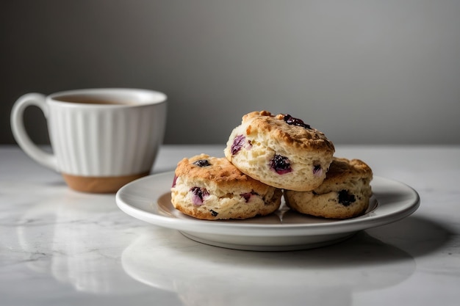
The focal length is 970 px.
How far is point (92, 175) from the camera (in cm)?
79.3
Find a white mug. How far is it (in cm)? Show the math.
Position in the image: (96, 135)
Opposite edges: (12, 132), (162, 135)
Size in pixels = sqrt((162 - 12)^2 + (135 - 132)^2) = 150 px
Physical size: about 12.3 cm
Depth = focal length * physical size / size in pixels = 970 * 12.3 / 150 = 79.5 cm
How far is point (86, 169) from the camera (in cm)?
79.2
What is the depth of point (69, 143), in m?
0.792
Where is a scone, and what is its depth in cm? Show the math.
Position in the image: (220, 191)
Opposite edges: (174, 180), (280, 204)
Size in pixels = sqrt((280 - 174)^2 + (204 - 180)^2) = 109 px
Physical size: about 7.1 cm
Depth = focal length * physical size / size in pixels = 970 * 7.1 / 109 = 63.2 cm
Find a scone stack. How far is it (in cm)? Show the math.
Position in the image: (272, 174)
Opposite edges: (175, 177), (371, 171)
Size in pixels = sqrt((371 - 175)^2 + (177 - 171)^2) = 196 px
Physical size: about 12.9 cm
Depth = focal length * physical size / size in pixels = 970 * 12.9 / 196 = 63.8 cm
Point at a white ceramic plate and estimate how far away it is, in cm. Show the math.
Position in the image: (265, 227)
Opposite edges: (117, 205), (413, 211)
Size in pixels = sqrt((413 - 117)^2 + (211 - 205)^2) = 296 px
Physical size: about 18.8 cm
Depth = focal length * physical size / size in pixels = 970 * 18.8 / 296 = 61.6 cm
